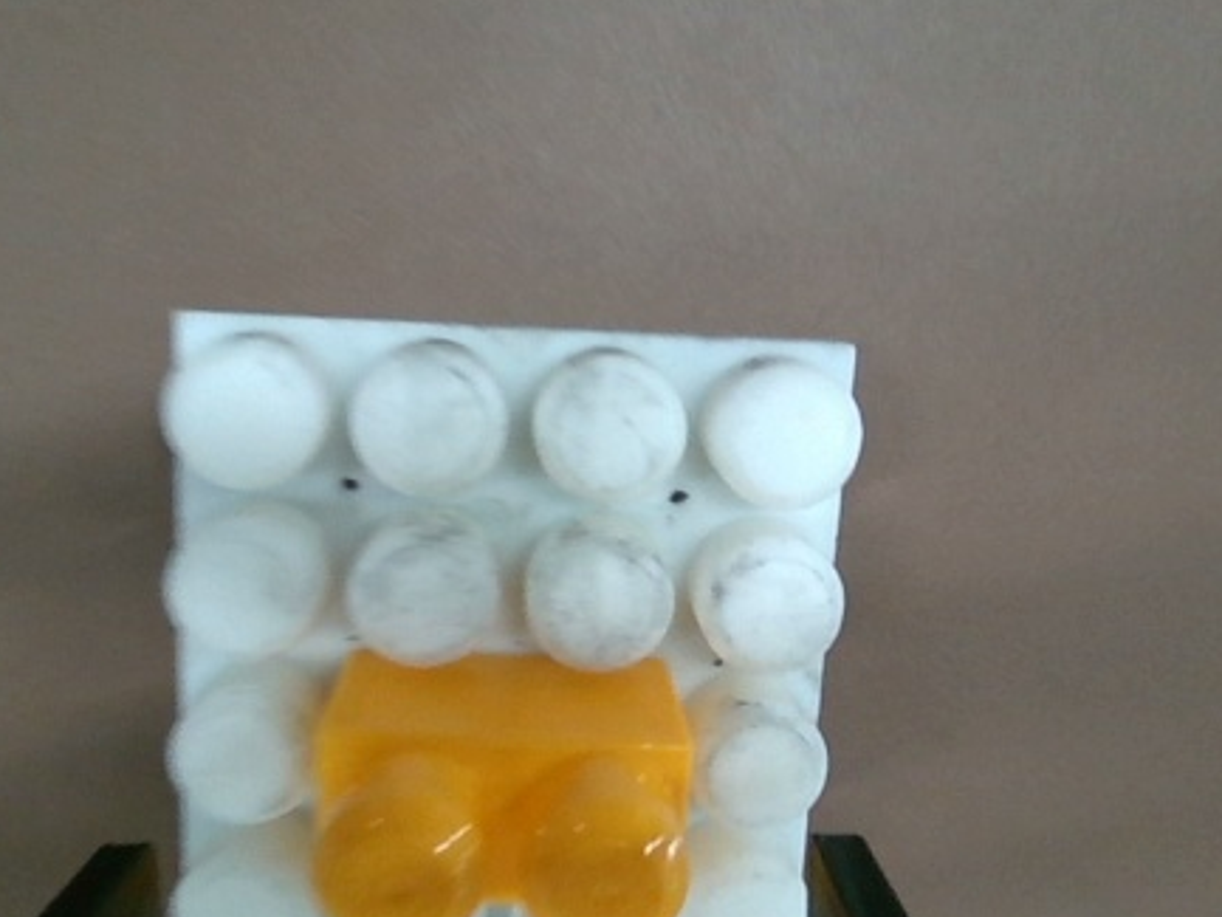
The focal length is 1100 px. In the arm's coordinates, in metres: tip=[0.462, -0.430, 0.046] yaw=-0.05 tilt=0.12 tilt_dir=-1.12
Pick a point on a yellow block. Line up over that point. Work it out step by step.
Yellow block: pixel (498, 799)
Going straight down, the gripper lands at: (490, 860)
Gap right in the image ≈ 0.001 m
Gap up in the image ≈ 0.013 m
Image right, in the arm's axes = (cos(yaw), sin(yaw)) = (cos(-0.05), sin(-0.05)) = (0.999, -0.050)
Image up, in the arm's axes = (-sin(yaw), cos(yaw)) = (0.050, 0.999)
Move = gap right · image right + gap up · image up = 0.001 · (0.999, -0.050) + 0.013 · (0.050, 0.999) = (0.002, 0.013) m
Target = tip + move = (0.462, -0.430) + (0.002, 0.013) = (0.464, -0.417) m
Length of the move = √(0.002² + 0.013²) = 0.013 m
Already lined up (within 0.02 m)? 0.013 < 0.02, so yes
